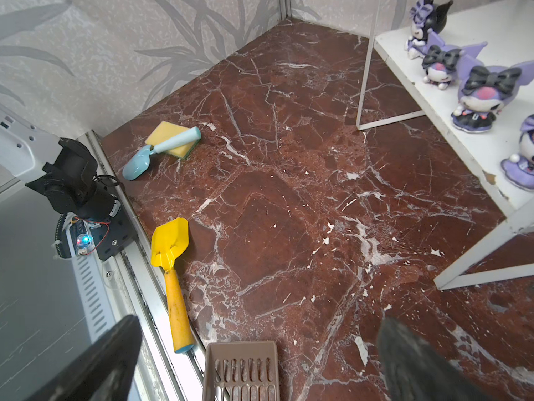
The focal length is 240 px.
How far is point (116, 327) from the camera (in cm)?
8.4
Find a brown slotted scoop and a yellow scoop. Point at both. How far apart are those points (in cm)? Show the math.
Brown slotted scoop: at (242, 366), depth: about 29.8 cm
Yellow scoop: at (170, 235), depth: about 40.8 cm
Gap across the image: about 18.3 cm
Depth gap = 40.8 - 29.8 = 11.0 cm
Distance = sqrt(gap across the image^2 + depth gap^2) = sqrt(18.3^2 + 11.0^2) = 21.4 cm
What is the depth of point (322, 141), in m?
0.476
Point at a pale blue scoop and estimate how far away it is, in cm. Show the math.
Pixel: (137, 165)
Opposite edges: (122, 172), (196, 127)
Size in pixels = sqrt((196 - 122)^2 + (172 - 127)^2) = 87 px
Real size: about 20.0 cm
Distance = focal length * real size / size in pixels = 240 * 20.0 / 87 = 55.2 cm
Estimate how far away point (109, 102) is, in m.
0.676
